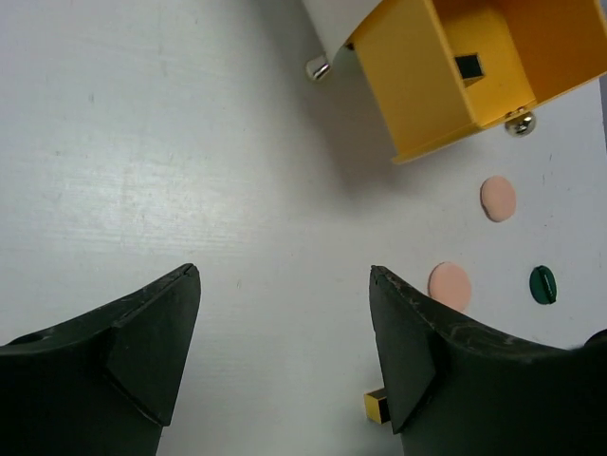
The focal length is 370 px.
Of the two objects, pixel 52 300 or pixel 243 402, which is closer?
pixel 52 300

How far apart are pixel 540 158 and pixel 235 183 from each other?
47.0 centimetres

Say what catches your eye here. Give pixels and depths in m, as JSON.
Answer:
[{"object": "open yellow drawer", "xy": [435, 75], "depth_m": 0.237}]

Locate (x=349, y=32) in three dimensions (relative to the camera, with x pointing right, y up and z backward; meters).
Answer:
(0.040, 0.148, -0.275)

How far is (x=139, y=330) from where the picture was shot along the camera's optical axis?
0.307ft

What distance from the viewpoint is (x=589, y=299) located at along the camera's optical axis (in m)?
0.558

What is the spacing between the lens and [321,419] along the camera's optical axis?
13.58 inches

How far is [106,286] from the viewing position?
281 mm

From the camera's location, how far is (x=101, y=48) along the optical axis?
298mm

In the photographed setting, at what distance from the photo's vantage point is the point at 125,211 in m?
0.293

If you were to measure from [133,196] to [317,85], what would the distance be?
215 millimetres

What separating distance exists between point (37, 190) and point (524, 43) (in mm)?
461

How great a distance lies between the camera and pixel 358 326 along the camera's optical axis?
0.374 metres

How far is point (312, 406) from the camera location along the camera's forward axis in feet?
1.122

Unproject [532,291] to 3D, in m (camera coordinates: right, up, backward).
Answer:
(0.320, -0.081, -0.500)

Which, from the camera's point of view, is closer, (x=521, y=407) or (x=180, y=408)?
(x=521, y=407)

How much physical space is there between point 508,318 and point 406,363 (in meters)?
0.454

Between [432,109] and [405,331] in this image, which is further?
[432,109]
